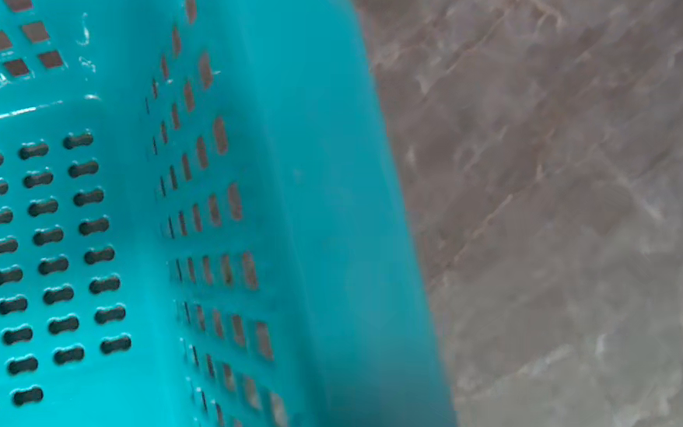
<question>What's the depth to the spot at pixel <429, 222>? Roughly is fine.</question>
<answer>19 centimeters</answer>
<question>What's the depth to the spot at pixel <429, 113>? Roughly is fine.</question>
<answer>19 centimeters</answer>
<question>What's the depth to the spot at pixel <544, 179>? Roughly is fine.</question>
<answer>20 centimeters</answer>
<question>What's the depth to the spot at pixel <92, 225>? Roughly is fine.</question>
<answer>16 centimeters</answer>
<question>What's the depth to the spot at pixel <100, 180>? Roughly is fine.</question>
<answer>16 centimeters</answer>
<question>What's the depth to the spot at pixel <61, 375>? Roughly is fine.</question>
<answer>15 centimeters</answer>
